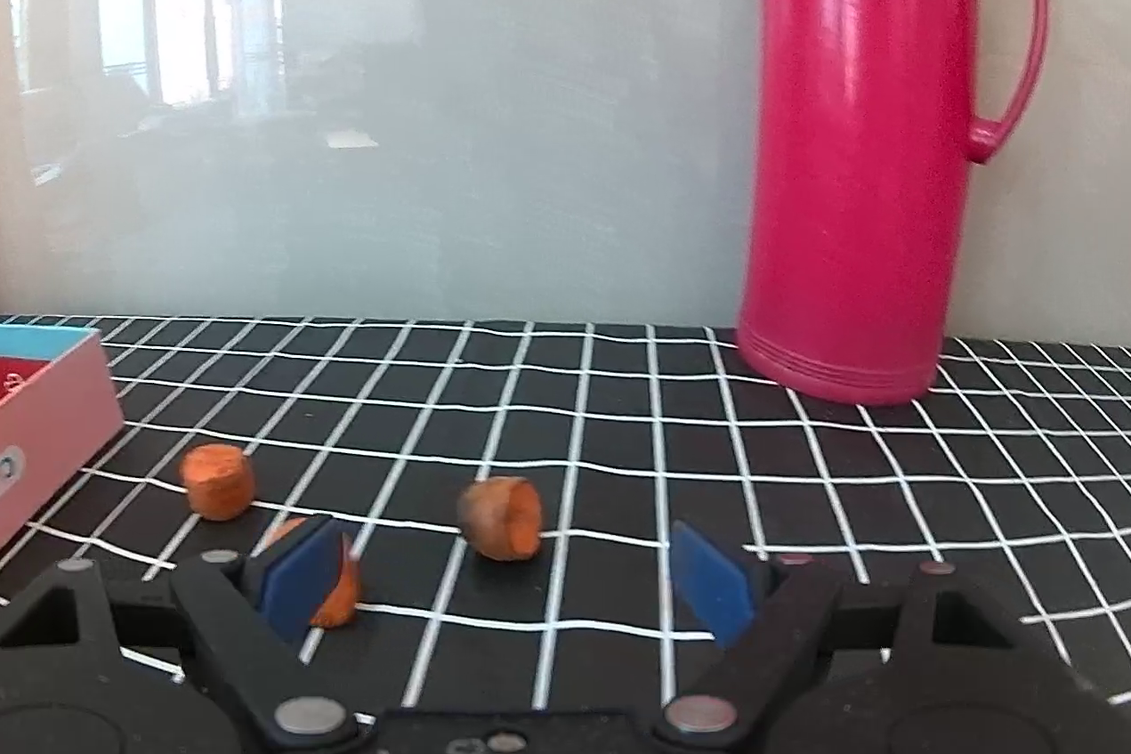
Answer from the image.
| camera range to the brown fruit at (501,512) | 0.225 meters. |
| breadth of the brown fruit at (501,512) | 0.030 meters. |
| the tall pink thermos flask at (871,134) ↔ the brown fruit at (501,512) distance | 0.255 meters. |
